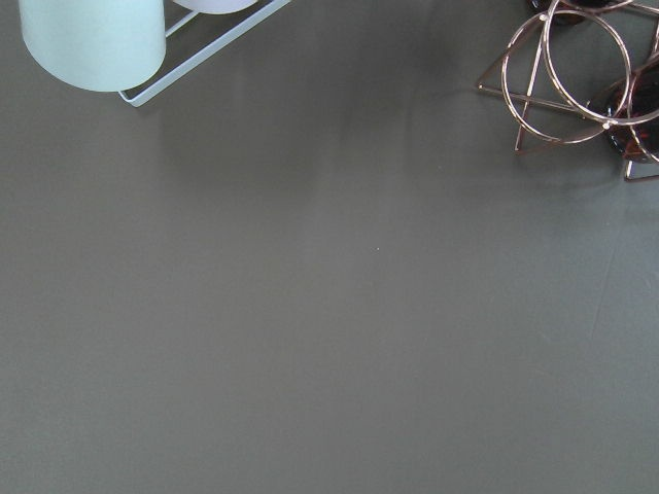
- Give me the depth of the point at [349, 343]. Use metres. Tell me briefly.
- 0.378 m.
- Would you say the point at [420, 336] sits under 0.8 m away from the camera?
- yes
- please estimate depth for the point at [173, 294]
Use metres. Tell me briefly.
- About 0.372 m.
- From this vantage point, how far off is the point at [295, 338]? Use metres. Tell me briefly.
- Roughly 0.377 m.
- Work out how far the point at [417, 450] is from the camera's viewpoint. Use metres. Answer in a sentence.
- The camera is 0.384 m from the point at [417, 450].
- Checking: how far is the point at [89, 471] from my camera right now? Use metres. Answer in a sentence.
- It's roughly 0.377 m from the lens.
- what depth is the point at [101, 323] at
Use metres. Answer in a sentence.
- Its depth is about 0.372 m.
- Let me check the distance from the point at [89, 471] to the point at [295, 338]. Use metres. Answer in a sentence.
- My estimate is 0.194 m.
